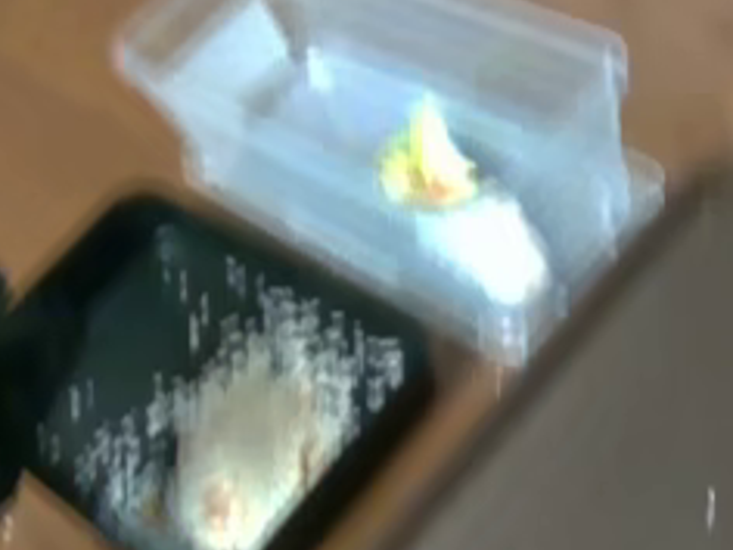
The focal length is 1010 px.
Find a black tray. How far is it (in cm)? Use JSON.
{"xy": [166, 275], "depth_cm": 64.2}
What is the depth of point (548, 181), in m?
0.482
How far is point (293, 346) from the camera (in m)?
0.580
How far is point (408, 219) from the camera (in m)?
0.486
